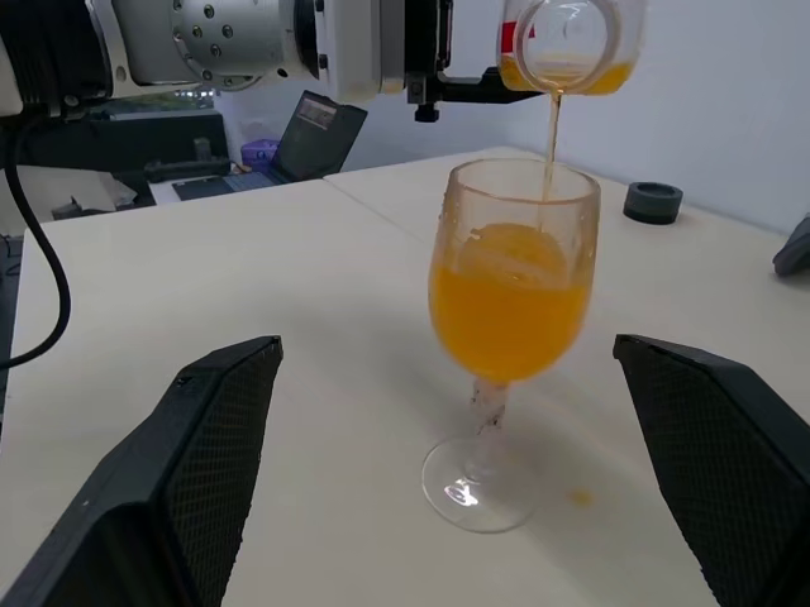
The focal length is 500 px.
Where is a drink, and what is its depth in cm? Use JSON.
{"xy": [510, 297], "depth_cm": 19.5}
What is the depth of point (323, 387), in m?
0.343
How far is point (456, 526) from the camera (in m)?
0.254
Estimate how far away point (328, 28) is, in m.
0.210
